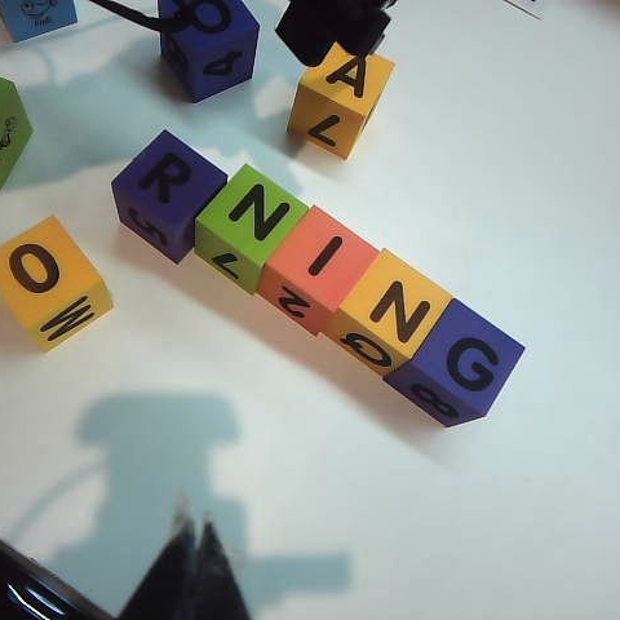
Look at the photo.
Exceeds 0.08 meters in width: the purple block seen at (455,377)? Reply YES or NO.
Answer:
NO
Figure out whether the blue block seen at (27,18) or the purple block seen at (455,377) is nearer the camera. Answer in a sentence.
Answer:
The closer one is the purple block.
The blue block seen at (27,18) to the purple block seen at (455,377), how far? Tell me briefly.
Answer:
Best guess: 0.376 meters.
